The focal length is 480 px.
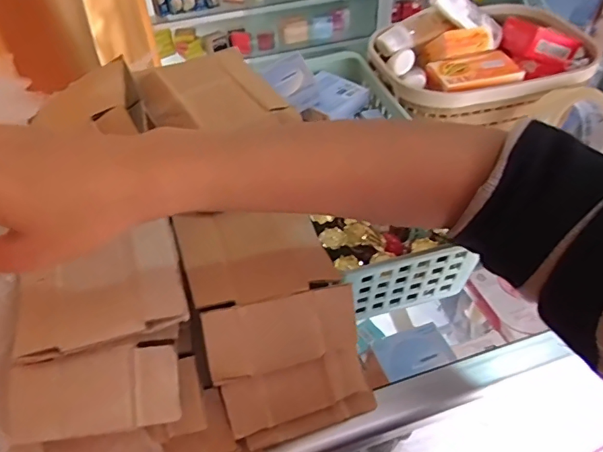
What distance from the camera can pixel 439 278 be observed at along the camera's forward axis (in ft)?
1.279

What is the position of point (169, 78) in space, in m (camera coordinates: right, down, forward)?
(-0.105, -0.117, 0.377)

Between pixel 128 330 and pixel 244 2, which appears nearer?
pixel 128 330

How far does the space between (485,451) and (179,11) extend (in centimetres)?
165.9

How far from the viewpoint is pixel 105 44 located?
37.85 inches

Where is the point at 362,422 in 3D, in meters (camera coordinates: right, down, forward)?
(0.044, 0.145, 0.354)

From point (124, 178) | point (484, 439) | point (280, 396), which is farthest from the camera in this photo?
point (484, 439)

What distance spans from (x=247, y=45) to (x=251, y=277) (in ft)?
5.469

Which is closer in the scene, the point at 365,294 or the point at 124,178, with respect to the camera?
the point at 124,178

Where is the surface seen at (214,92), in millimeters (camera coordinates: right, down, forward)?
(-68, -103, 370)

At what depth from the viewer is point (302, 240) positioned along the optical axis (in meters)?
0.348

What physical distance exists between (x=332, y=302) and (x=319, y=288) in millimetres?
13

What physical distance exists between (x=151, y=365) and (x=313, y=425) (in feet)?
0.426

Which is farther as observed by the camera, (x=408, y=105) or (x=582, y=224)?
(x=408, y=105)

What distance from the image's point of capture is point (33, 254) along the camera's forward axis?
219 mm

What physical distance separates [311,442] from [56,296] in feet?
0.664

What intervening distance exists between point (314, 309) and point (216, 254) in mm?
76

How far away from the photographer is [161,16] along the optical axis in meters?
1.693

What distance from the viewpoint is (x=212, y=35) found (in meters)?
1.806

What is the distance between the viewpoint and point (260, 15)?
178.2 centimetres

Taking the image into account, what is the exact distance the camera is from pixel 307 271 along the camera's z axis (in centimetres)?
32.9

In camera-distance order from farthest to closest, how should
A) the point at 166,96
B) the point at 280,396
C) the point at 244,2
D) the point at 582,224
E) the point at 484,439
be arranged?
the point at 244,2
the point at 484,439
the point at 166,96
the point at 280,396
the point at 582,224

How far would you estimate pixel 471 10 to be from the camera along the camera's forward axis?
520 millimetres
